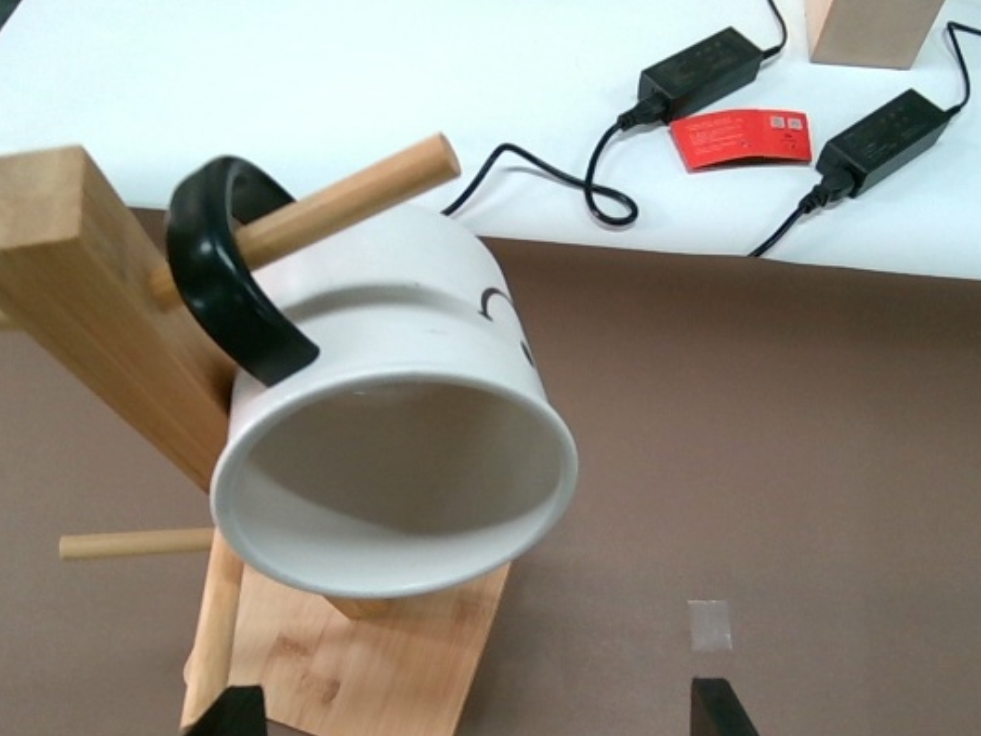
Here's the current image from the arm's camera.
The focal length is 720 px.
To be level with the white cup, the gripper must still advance 8.4 cm.
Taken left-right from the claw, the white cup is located 3.2 cm to the left.
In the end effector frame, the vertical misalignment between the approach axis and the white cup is 4.2 cm up.
